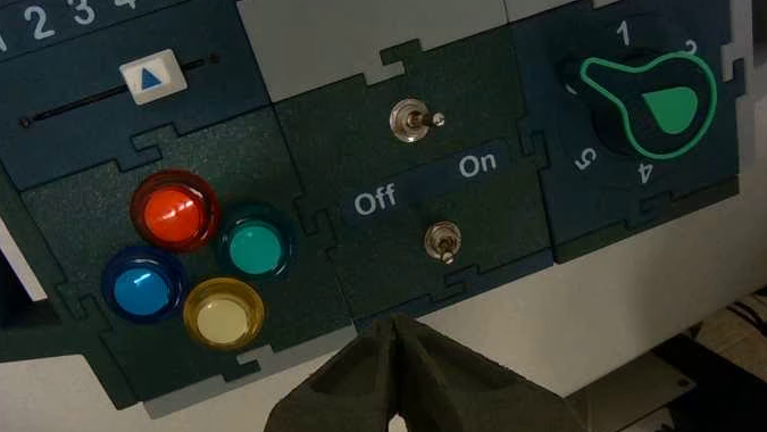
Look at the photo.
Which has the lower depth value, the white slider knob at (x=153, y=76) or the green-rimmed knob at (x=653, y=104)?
The white slider knob.
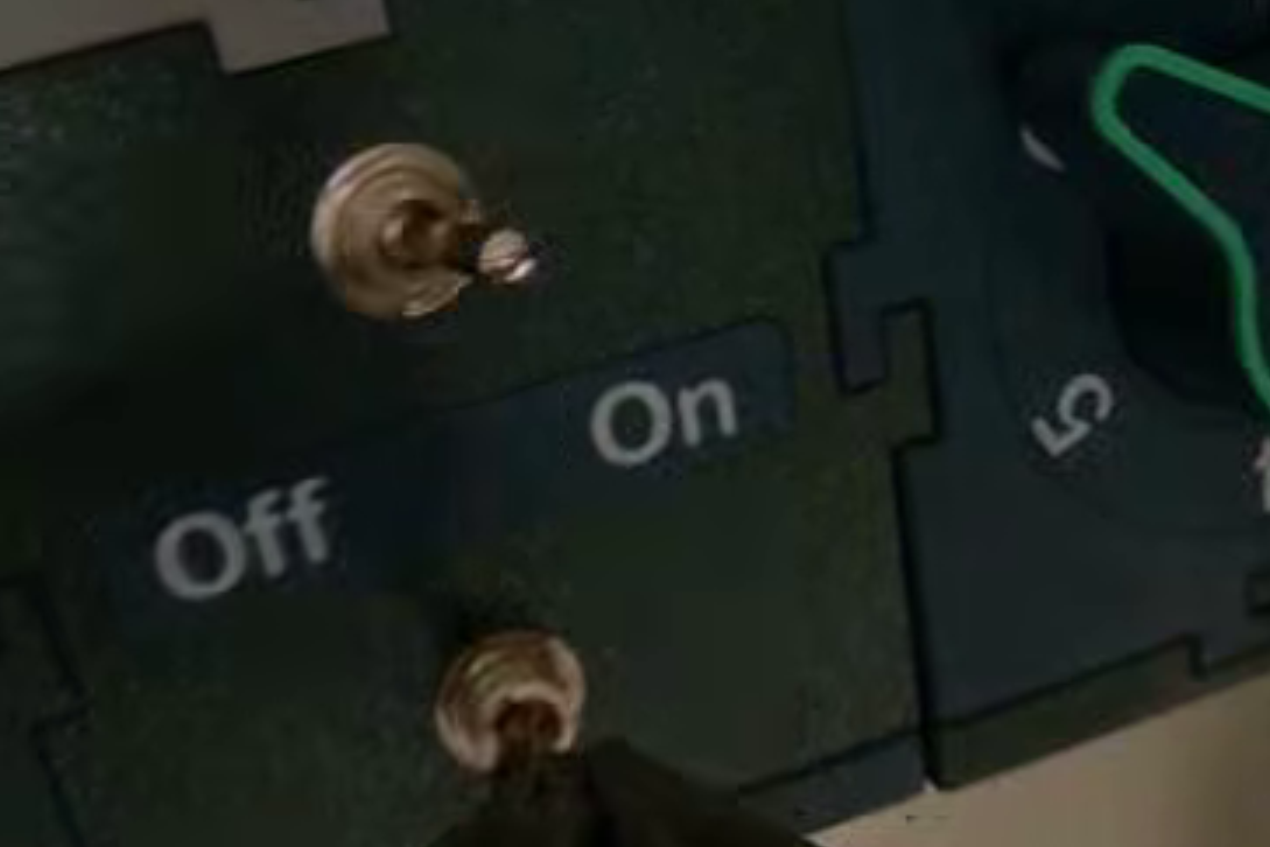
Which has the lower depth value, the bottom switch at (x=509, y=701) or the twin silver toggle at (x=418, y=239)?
The twin silver toggle.
